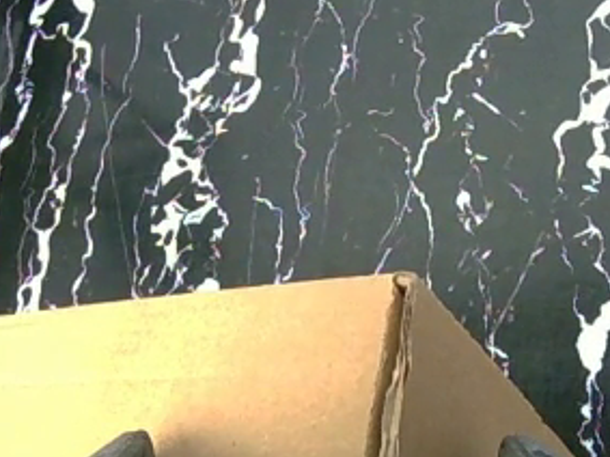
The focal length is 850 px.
[request] Please report the distance between the lens and point 167,188. Report lengths in cm.
[reply] 45.8
[request] Point 546,244 and point 59,111: which of them is farther from the lens?
[reply] point 59,111
[request] Depth difference? point 147,177 vs. point 455,333. Report lengths in cm.
[reply] 31.7
[request] Not the pixel distance, the real one: how far is point 59,111 from point 167,188? Report lengths in cm.
[reply] 12.6
[request] Which one is more distant from the lens: point 311,317 or point 145,302?
[reply] point 145,302
[request] What's the length of the vector from point 455,333 to point 145,302? Report lengths in cm.
[reply] 6.1
